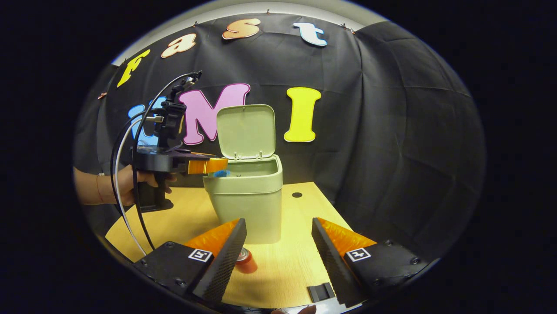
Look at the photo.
The spot at pixel (224, 221) sits 32.0 centimetres from the camera.
Taking depth into account, the spot at pixel (266, 109) and the spot at pixel (352, 147) are 52.2 centimetres apart.
In this image, the depth of the spot at pixel (266, 109) is roughly 41.2 centimetres.
Subtracting the depth of the spot at pixel (279, 236) from that of the spot at pixel (361, 137) gives 24.7 centimetres.
The distance from the camera to the spot at pixel (273, 220) is 32.8 centimetres.
